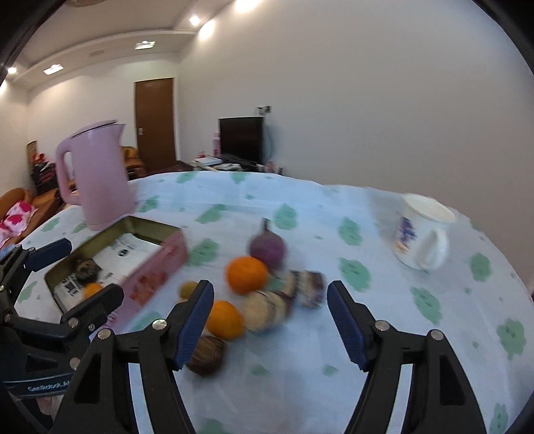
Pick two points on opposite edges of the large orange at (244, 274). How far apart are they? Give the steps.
Physical size: about 4.7 cm
Endpoints: (227, 280), (267, 267)
Size in pixels = sqrt((267 - 227)^2 + (280 - 267)^2) = 42 px
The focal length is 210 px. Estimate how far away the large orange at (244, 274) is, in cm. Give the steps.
Depth = focal length * physical size / size in pixels = 210 * 4.7 / 42 = 23.5 cm
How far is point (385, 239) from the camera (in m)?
0.333
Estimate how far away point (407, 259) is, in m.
0.268
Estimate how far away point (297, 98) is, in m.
1.375
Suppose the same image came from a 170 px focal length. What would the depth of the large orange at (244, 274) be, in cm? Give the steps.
Depth = focal length * physical size / size in pixels = 170 * 4.7 / 42 = 19.0 cm
